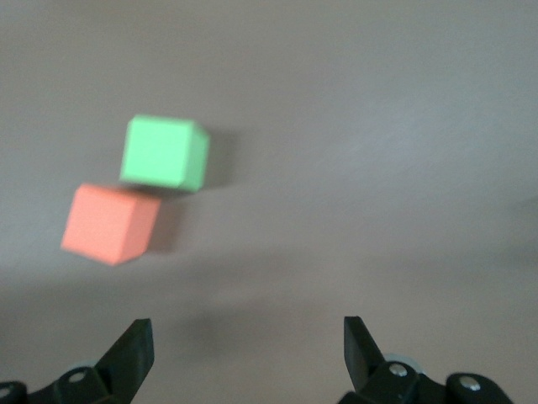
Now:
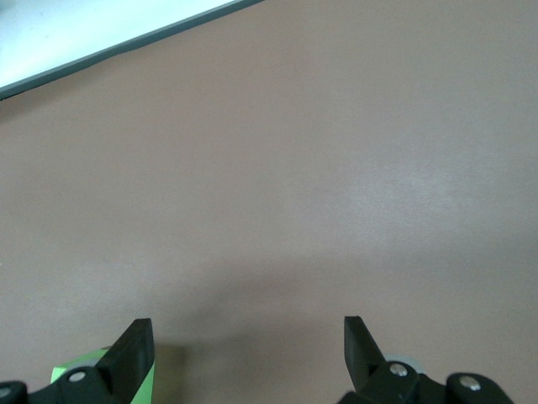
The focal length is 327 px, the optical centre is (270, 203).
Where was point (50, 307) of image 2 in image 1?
[111, 96]
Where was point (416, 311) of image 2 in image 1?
[438, 110]
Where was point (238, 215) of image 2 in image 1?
[290, 21]
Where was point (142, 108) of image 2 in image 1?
out of view
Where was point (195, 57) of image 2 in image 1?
out of view
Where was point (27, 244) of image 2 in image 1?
[88, 39]
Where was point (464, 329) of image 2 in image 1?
[475, 125]
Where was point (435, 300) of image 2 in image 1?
[454, 101]
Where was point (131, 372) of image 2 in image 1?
on the gripper
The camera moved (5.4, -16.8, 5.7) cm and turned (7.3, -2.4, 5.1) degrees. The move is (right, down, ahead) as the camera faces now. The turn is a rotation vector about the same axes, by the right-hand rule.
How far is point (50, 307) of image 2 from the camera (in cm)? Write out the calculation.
Same point in image 1: (111, 96)
Lens distortion: small
Corrected for the turn = (111, 96) rotated by (-7.3, 2.4, -5.1) degrees = (125, 155)
Parallax in y = 155 − 307 = -152 px
Pixels from centre = 155 − 203 = -48 px
Depth = (focal length × move down − pixels from centre × move ahead) ÷ parallax = (327 × (-16.8) − (-48) × 5.7) ÷ (-152) = (-5493.6 − (-273.6)) ÷ (-152) = -5220 ÷ (-152) = 34.3 cm
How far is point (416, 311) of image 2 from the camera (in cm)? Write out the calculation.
Same point in image 1: (438, 110)
Lens distortion: small
Corrected for the turn = (438, 110) rotated by (-7.3, 2.4, -5.1) degrees = (443, 137)
Parallax in y = 137 − 311 = -174 px
Pixels from centre = 137 − 203 = -66 px
Depth = (focal length × move down − pixels from centre × move ahead) ÷ parallax = (327 × (-16.8) − (-66) × 5.7) ÷ (-174) = (-5493.6 − (-376.2)) ÷ (-174) = -5117.4 ÷ (-174) = 29.4 cm
